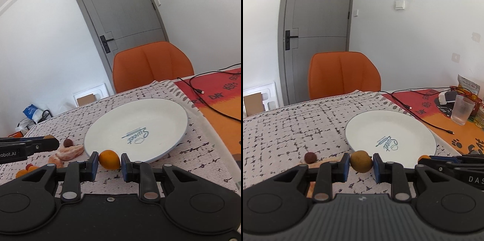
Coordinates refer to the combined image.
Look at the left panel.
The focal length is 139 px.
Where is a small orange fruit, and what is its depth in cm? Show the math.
Position in the image: (109, 162)
Edge pixels: (107, 149), (110, 170)
Size in the image = sqrt((110 - 107)^2 + (170 - 149)^2) = 21 px
Real size: about 2.0 cm
Distance = focal length * real size / size in the image = 139 * 2.0 / 21 = 13.2 cm
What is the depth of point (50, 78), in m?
1.738
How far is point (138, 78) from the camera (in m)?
0.749
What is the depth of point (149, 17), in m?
1.279
